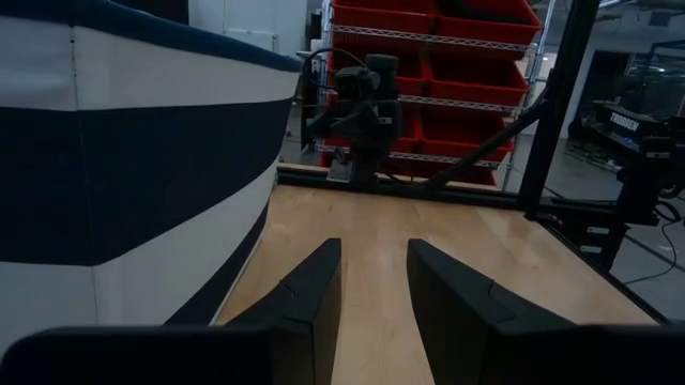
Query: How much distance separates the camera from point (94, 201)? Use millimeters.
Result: 135 mm.
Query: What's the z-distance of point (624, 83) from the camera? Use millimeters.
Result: 4152 mm.
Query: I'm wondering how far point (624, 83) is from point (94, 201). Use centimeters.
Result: 549.1 cm.
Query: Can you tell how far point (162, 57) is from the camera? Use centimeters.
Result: 13.6 cm.
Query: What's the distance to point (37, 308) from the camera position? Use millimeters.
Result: 144 mm.
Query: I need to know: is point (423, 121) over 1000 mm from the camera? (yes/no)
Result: Yes.
